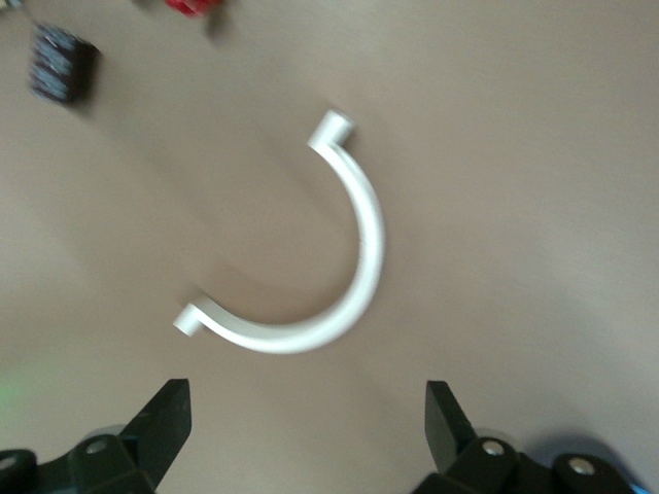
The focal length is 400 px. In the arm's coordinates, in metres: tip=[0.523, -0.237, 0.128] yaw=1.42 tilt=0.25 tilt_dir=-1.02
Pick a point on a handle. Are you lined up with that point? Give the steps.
Handle: pixel (350, 298)
Going straight down, the gripper lands at: (348, 303)
Error right in the picture ~ 0.001 m
Error up in the picture ~ 0.003 m
Picture right, in the arm's axes = (cos(yaw), sin(yaw)) = (cos(1.42), sin(1.42)) = (0.150, 0.989)
Picture up, in the arm's axes = (-sin(yaw), cos(yaw)) = (-0.989, 0.150)
Move = error right * picture right + error up * picture up = 0.001 * (0.150, 0.989) + 0.003 * (-0.989, 0.150) = (-0.003, 0.001) m
Target = tip + move = (0.523, -0.237) + (-0.003, 0.001) = (0.520, -0.236) m
Distance to move = sqrt((-0.003)**2 + 0.001**2) = 0.003 m
Lined up (within 0.02 m)? 0.003 < 0.02, so yes
